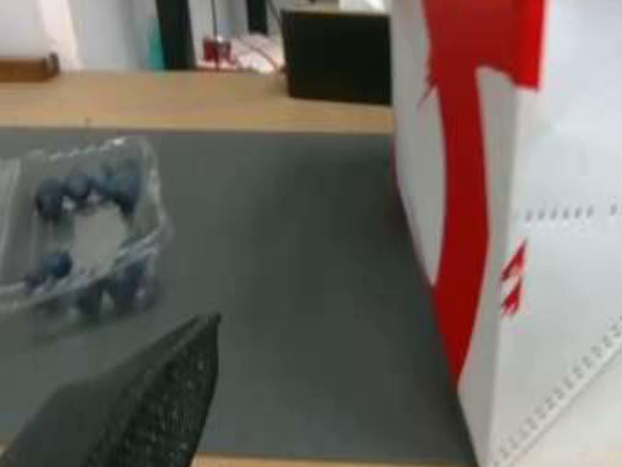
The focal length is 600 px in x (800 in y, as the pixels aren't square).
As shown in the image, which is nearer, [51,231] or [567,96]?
[567,96]

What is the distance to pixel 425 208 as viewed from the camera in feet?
1.003

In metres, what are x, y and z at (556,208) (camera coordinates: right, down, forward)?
(0.086, -0.007, 0.200)

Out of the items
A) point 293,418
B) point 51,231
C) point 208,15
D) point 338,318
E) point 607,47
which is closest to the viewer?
point 607,47

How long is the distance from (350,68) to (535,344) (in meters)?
0.526

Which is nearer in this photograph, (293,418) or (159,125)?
(293,418)

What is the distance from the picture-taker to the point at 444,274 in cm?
28.1

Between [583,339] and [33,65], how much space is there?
0.814 m

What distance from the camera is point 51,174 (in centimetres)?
53.8

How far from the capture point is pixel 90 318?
389mm

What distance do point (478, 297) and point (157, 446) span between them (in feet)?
0.546

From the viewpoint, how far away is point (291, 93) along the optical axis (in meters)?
0.748

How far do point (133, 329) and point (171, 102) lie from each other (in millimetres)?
413

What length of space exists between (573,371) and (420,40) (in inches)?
5.25

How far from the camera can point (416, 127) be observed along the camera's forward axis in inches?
11.97

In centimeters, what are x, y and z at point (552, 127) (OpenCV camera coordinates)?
(8.0, -2.7, 19.2)

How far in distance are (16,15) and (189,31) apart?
255mm

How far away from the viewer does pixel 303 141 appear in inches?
24.29

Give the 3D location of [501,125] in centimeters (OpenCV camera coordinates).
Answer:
(6.6, -2.8, 20.2)

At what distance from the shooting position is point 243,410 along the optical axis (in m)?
0.304

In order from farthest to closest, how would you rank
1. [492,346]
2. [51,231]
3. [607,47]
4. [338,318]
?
[51,231] > [338,318] > [492,346] > [607,47]

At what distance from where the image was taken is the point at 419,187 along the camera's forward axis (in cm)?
31.8
